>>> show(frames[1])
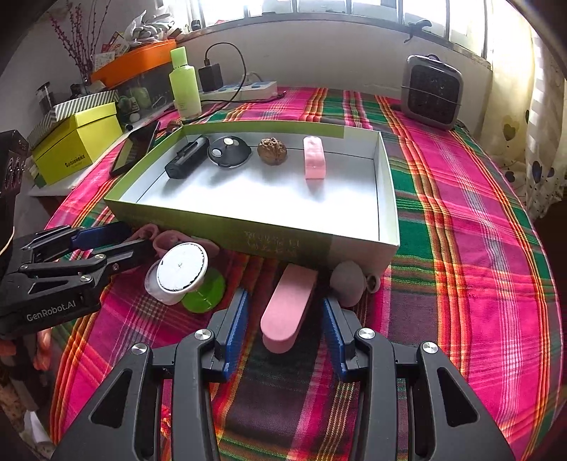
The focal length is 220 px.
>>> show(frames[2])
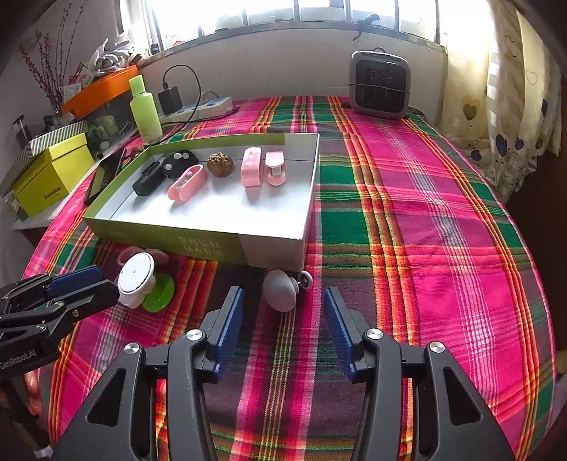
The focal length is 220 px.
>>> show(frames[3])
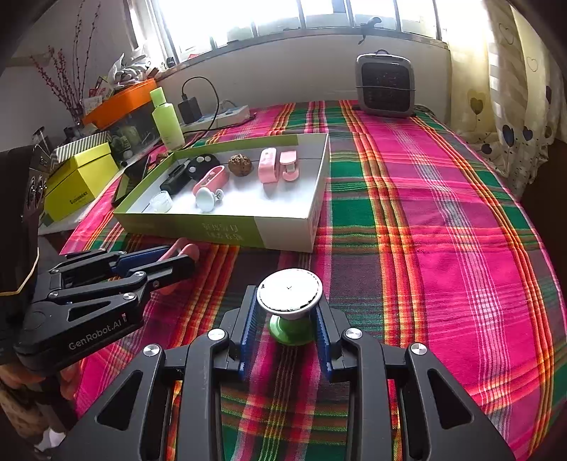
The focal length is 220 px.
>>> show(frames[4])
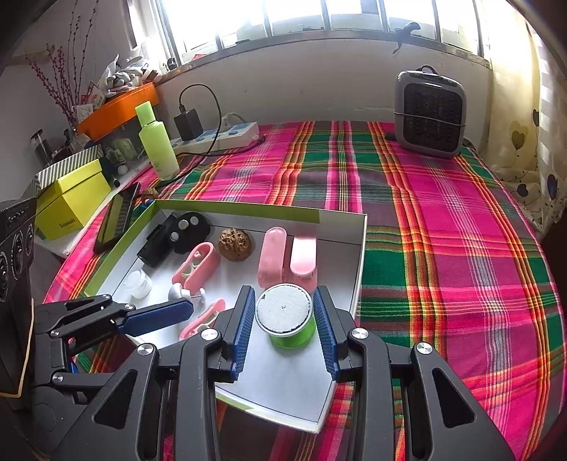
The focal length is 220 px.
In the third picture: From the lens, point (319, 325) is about 8.8 centimeters away.
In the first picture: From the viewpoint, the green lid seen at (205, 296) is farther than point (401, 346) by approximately 5.7 centimeters.
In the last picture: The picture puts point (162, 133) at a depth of 30.7 centimeters.
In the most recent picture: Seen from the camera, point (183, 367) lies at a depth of 5.9 centimeters.
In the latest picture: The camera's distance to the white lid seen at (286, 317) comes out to 11.6 centimeters.
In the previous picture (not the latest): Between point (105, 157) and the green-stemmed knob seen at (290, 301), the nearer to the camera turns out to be the green-stemmed knob seen at (290, 301).
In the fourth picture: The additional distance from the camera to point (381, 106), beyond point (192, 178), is 9.1 centimeters.
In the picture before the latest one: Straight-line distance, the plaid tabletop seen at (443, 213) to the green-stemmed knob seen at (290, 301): 16.7 centimeters.
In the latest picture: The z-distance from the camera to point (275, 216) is 18.8 centimeters.
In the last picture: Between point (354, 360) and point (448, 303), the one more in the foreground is point (354, 360).
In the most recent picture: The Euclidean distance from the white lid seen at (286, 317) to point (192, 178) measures 29.1 centimeters.
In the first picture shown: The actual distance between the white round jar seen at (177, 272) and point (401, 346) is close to 11.4 centimeters.
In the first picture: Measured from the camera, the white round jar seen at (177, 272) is 10.9 centimeters away.
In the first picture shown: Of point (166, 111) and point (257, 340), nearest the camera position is point (257, 340).
